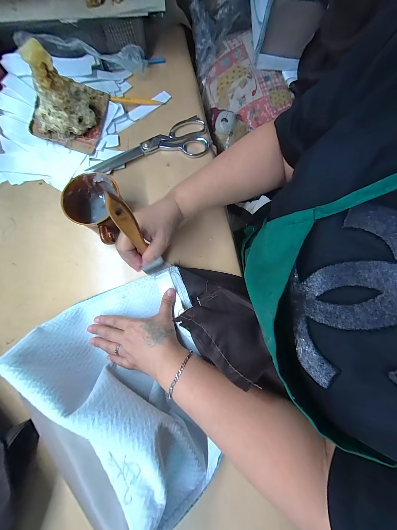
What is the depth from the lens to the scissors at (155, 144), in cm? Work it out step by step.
Edge pixels: (89, 172), (199, 118)
True size across the line of sight ≈ 23.9 cm
Size in the image = √((199 - 89)² + (172 - 118)²) = 123 px
Focal length ≈ 190 px
Depth = focal length × true size / size in the image = 190 × 23.9 / 123 = 36.9 cm
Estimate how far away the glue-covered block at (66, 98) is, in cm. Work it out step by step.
Edge pixels: (18, 49), (106, 117)
True size across the line of sight ≈ 18.8 cm
Size in the image = √((106 - 18)² + (117 - 49)²) = 111 px
Depth = focal length × true size / size in the image = 190 × 18.8 / 111 = 32.2 cm
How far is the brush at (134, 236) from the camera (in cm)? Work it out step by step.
Edge pixels: (105, 191), (158, 272)
True size across the line of sight ≈ 12.7 cm
Size in the image = √((158 - 105)² + (272 - 191)²) = 97 px
Depth = focal length × true size / size in the image = 190 × 12.7 / 97 = 24.9 cm
